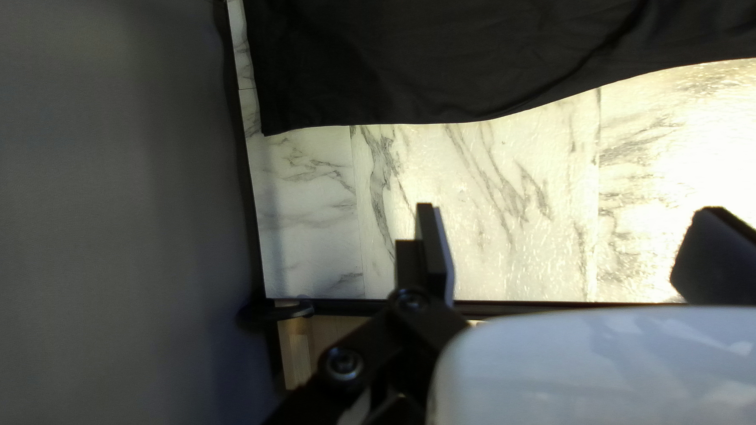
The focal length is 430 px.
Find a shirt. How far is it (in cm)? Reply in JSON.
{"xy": [472, 63], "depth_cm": 51.8}
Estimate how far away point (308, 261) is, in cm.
62.4
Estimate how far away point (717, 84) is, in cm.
46.5
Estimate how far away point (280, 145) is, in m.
0.595
